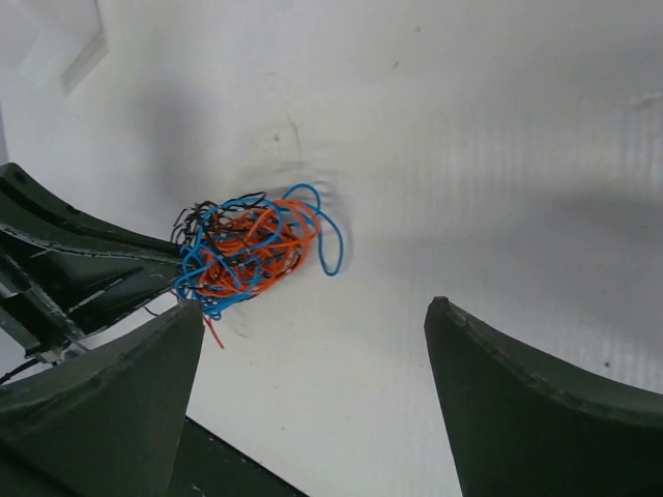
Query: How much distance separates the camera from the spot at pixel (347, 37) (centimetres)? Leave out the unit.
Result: 21.9
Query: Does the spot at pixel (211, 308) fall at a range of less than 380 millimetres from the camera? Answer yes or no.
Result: yes
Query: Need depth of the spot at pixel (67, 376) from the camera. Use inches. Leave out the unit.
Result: 3.1
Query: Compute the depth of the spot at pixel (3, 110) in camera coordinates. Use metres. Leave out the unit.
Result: 0.617
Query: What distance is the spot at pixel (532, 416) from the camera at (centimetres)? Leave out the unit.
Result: 7.8
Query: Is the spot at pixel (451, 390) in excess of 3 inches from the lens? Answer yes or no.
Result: yes
